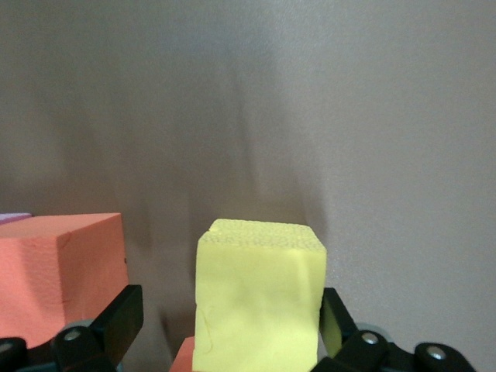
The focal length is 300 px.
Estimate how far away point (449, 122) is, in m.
0.180
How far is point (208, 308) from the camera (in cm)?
13.3
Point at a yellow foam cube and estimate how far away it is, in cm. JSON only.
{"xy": [260, 270], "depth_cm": 13.1}
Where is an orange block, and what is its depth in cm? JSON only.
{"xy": [63, 263], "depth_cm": 13.7}
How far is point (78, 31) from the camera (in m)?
0.184
